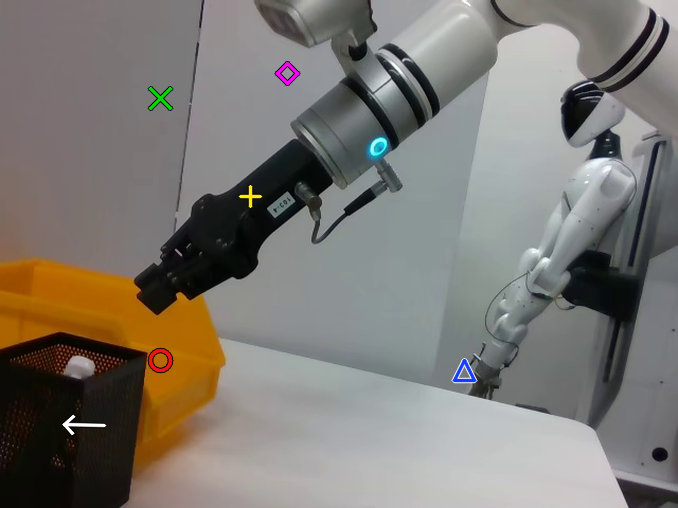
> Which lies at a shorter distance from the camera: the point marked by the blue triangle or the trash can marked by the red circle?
the trash can marked by the red circle
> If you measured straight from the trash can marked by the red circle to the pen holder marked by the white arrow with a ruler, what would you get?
24.3 cm
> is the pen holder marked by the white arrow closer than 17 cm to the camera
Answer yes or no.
no
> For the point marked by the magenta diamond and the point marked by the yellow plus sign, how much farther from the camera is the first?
39.4 cm
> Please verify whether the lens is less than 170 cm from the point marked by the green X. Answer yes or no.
yes
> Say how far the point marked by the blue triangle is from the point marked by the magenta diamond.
193.7 cm
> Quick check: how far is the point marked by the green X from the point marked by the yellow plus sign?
41.6 cm
